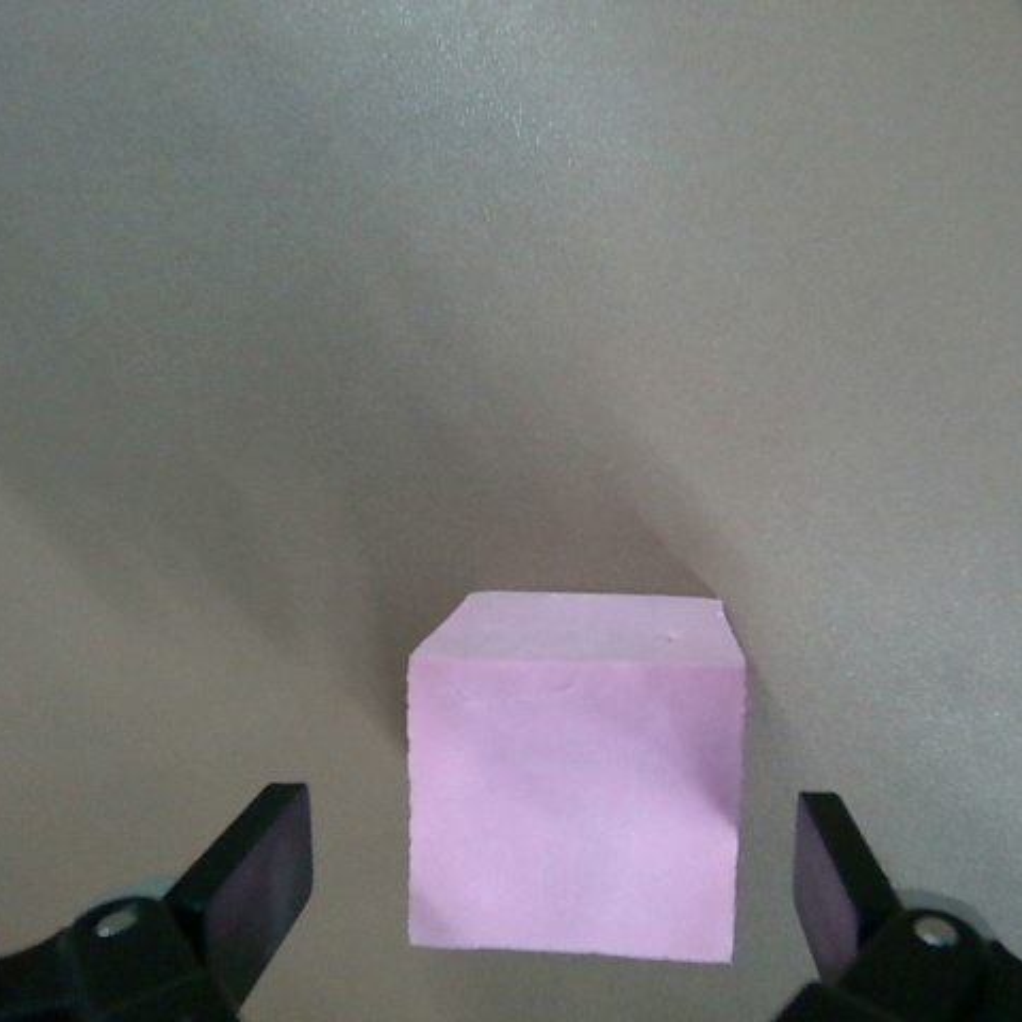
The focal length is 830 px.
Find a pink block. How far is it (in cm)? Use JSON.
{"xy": [573, 718], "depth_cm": 15.2}
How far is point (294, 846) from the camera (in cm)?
14.4
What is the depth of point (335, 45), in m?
0.198
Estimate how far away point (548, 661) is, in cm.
15.3
